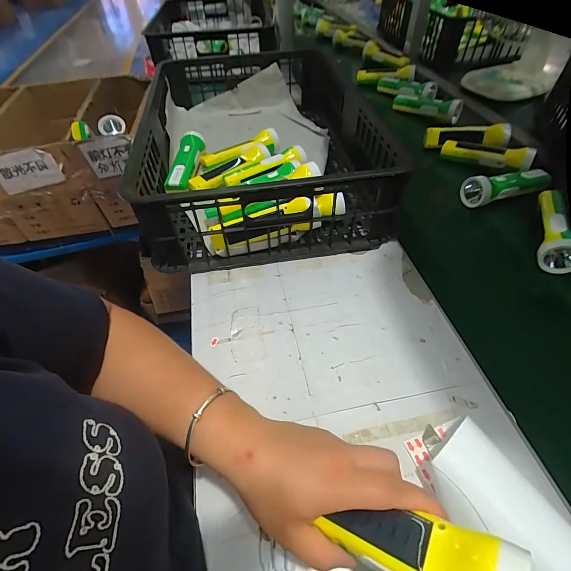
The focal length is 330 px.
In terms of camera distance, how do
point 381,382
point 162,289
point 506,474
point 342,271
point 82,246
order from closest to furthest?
point 506,474
point 381,382
point 342,271
point 82,246
point 162,289

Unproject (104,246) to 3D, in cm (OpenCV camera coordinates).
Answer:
(-49.6, -10.6, 89.9)

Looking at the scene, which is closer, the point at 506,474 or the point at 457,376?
the point at 506,474

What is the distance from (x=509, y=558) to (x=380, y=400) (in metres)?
0.186

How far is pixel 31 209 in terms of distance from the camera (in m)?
0.777

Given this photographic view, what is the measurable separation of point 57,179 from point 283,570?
0.837 m

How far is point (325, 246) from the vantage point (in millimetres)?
511

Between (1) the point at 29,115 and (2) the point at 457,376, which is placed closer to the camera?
(2) the point at 457,376

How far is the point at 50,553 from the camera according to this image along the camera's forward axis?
141mm

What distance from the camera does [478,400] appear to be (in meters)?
0.360

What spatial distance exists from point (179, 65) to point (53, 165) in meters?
0.361

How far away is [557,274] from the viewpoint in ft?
1.550

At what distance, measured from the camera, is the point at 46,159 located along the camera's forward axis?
0.706m

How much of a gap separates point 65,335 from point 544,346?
605mm

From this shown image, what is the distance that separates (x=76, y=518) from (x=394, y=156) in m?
0.517

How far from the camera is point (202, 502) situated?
0.306 m

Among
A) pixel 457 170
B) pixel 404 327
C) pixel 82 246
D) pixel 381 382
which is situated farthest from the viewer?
pixel 82 246

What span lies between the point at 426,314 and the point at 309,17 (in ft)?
4.098

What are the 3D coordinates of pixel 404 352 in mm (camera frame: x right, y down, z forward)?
(146, 82, 402)

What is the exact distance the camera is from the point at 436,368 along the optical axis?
0.386m

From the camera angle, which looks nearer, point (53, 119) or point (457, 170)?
point (457, 170)

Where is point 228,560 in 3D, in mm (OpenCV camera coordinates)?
(-48, 235, 279)

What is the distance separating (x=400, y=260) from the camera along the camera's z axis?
19.60 inches
